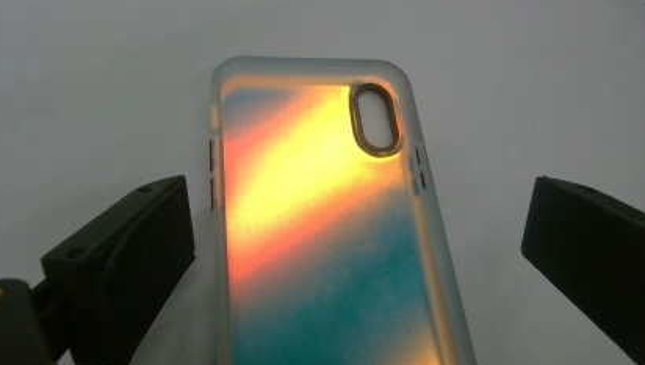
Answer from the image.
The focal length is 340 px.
- What's the distance between pixel (508, 166) and pixel (202, 278)?
[A] 181 millimetres
[B] 125 millimetres
[C] 380 millimetres
[D] 262 millimetres
- [B]
- What's the distance between pixel (409, 296) and pixel (279, 21)?
[A] 74 millimetres
[B] 120 millimetres
- [B]
- What's the distance between pixel (575, 79) and pixel (525, 201)?
[A] 82 millimetres
[B] 320 millimetres
[C] 203 millimetres
[D] 129 millimetres
- [A]
- the depth at pixel (279, 21)?
[A] 30 millimetres
[B] 142 millimetres
[C] 66 millimetres
- [B]
- How far does the camera sit from pixel (234, 350)?
[A] 44 millimetres
[B] 20 millimetres
[C] 97 millimetres
- [C]
- Does pixel (508, 166) appear closer to the camera than pixel (575, 79) in this picture?
[A] No
[B] Yes
- [B]
